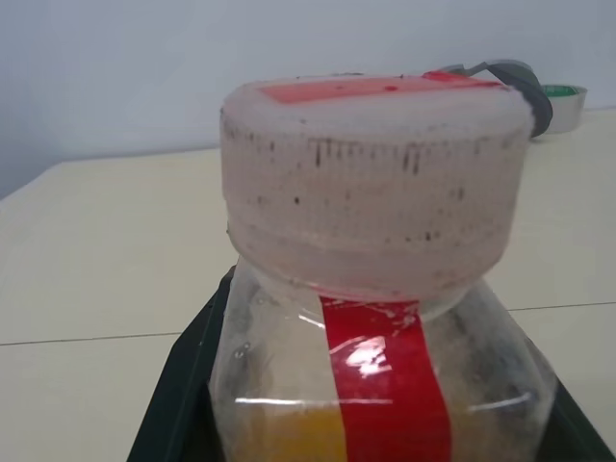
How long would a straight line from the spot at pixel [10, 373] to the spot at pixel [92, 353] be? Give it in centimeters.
5.2
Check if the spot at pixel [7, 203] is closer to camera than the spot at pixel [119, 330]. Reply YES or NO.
NO
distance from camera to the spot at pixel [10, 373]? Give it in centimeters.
24.1
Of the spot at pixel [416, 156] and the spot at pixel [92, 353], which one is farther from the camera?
spot at pixel [92, 353]
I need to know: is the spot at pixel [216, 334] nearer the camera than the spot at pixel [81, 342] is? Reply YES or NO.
YES
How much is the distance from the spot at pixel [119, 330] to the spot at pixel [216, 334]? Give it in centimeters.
23.6
